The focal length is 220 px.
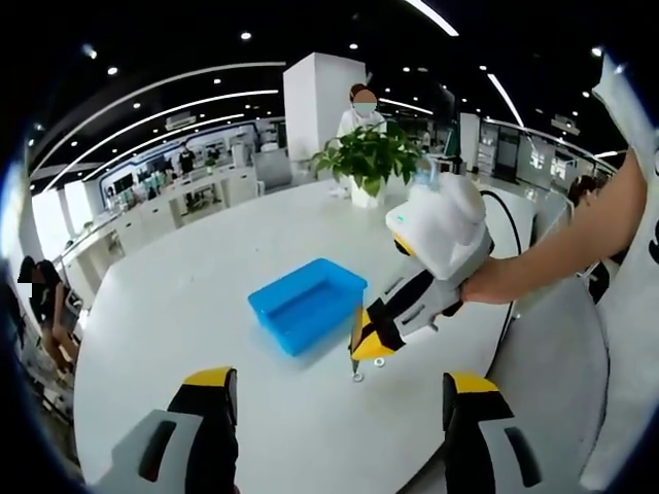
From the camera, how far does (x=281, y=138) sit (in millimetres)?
4751

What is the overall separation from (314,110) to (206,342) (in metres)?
3.051

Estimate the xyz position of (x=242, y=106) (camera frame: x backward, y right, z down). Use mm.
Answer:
(-3768, -2417, -3930)

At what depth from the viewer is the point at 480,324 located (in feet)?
1.048

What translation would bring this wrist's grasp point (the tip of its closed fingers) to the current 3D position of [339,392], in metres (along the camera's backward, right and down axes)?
(-0.135, -0.007, 0.104)

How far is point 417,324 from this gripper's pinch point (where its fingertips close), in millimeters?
90

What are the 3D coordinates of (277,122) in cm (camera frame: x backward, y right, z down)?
(-453.1, -167.2, -376.7)

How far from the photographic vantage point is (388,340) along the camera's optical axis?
0.655ft

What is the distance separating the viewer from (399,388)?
249mm

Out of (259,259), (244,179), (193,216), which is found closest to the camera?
(259,259)

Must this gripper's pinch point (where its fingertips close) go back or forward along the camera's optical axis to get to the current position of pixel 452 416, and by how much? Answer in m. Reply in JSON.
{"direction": "back", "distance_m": 0.050}

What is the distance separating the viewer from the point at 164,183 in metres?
3.306

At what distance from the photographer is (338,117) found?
100.38 inches

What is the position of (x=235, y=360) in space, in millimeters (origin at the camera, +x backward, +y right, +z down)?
(-289, -167, 145)

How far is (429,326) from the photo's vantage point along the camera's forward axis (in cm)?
17.4

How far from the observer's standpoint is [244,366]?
11.03 inches

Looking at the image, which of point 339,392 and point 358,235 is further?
point 358,235

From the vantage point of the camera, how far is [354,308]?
36.2cm

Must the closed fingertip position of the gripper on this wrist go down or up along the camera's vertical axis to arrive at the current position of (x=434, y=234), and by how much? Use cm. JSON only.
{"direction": "up", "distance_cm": 8.3}

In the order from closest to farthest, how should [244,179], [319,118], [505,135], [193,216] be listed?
[244,179] < [319,118] < [193,216] < [505,135]

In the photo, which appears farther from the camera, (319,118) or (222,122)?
(222,122)

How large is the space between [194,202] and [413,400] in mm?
4842

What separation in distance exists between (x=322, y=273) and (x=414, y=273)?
244 mm

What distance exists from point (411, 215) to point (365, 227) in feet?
1.657

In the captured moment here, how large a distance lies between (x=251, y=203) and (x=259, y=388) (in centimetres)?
92.6

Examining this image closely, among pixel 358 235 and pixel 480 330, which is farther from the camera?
pixel 358 235

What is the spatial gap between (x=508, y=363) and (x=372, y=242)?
437 millimetres
